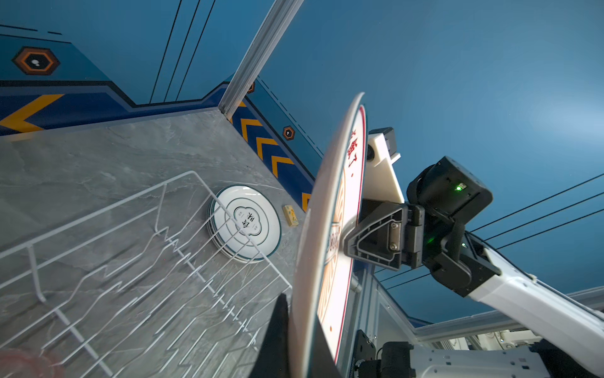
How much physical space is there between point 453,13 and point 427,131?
0.236 m

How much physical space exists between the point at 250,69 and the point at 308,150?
0.294 metres

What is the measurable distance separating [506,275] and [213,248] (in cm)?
47.2

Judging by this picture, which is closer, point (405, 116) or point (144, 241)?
point (144, 241)

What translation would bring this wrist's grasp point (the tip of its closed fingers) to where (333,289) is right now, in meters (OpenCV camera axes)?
(0.032, 0.026, 0.073)

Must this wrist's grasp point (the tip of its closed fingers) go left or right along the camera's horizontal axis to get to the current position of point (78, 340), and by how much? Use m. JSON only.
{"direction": "left", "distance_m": 0.267}

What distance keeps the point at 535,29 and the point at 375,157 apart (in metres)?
0.508

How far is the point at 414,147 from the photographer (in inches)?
22.64

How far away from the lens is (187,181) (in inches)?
18.87

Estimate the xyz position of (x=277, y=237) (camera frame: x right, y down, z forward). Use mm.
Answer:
(-42, 120, 524)

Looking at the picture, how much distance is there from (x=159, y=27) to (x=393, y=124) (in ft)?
1.843

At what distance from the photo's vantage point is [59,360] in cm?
24.7

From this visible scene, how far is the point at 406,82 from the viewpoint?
1.754 feet

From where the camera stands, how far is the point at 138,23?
0.356 m

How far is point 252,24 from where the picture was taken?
556mm

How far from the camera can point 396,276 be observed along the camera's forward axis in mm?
735

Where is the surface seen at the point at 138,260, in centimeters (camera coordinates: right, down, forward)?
(-25.3, 11.4, 34.5)

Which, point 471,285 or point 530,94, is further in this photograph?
point 530,94

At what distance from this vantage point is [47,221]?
300 millimetres

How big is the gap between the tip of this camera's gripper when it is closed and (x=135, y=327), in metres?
0.336

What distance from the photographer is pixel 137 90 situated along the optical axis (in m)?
0.457

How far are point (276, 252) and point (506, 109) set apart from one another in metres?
0.620

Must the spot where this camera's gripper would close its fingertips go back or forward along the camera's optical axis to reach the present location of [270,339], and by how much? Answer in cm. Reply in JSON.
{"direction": "back", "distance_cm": 2.6}

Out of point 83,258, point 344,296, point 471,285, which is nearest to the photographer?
point 344,296

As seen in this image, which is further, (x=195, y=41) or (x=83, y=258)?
(x=195, y=41)

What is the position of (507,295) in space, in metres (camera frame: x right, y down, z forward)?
(0.277, 0.133, 0.274)

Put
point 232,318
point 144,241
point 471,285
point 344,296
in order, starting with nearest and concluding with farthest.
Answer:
1. point 344,296
2. point 471,285
3. point 144,241
4. point 232,318
